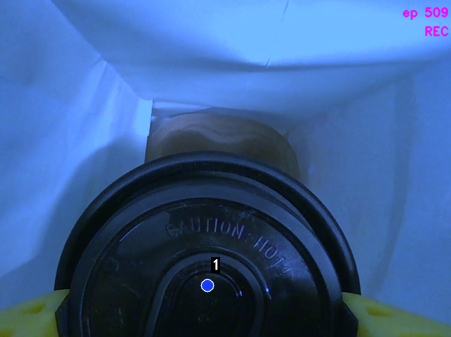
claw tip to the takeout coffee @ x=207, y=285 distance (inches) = 0.5
